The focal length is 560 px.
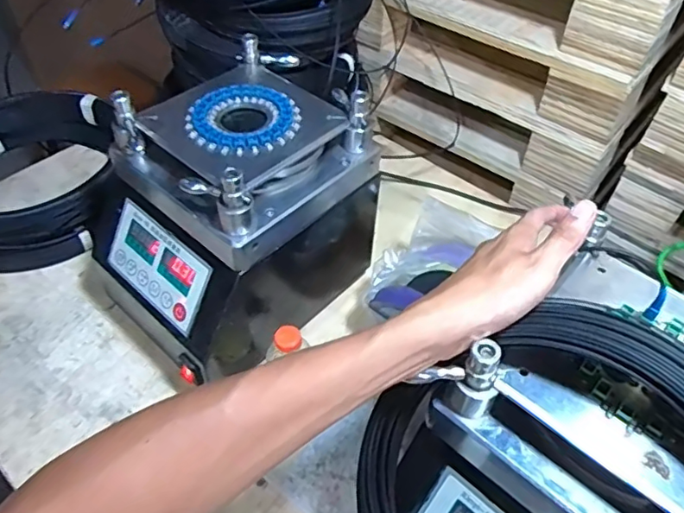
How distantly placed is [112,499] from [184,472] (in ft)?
0.12

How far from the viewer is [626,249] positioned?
3.002 feet

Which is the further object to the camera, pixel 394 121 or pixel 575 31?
pixel 394 121

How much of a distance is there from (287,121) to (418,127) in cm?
61.5

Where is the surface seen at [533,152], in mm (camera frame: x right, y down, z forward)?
(338, -184, 981)

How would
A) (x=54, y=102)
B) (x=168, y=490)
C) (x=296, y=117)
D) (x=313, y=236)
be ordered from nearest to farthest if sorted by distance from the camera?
(x=168, y=490) < (x=296, y=117) < (x=313, y=236) < (x=54, y=102)

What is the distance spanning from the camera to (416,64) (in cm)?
105.6

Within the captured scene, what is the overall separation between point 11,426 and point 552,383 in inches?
23.20

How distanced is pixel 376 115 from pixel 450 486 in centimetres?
86.4

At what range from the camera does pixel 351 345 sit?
0.36 metres

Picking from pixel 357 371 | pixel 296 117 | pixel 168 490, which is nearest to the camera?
pixel 168 490

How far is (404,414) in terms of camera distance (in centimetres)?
44.8

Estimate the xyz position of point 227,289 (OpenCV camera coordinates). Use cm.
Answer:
(-11.3, 3.2, 55.7)

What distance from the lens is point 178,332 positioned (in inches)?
23.57

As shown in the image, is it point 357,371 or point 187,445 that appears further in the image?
point 357,371

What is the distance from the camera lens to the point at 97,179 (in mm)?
776

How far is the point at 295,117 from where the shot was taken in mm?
591

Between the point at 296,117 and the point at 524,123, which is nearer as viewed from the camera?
the point at 296,117

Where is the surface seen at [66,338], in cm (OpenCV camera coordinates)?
(-35.4, 10.5, 72.7)

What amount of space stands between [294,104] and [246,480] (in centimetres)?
40.3

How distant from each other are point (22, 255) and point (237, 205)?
0.43 m

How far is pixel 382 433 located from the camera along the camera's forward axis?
0.45m

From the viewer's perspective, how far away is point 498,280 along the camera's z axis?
0.38 meters
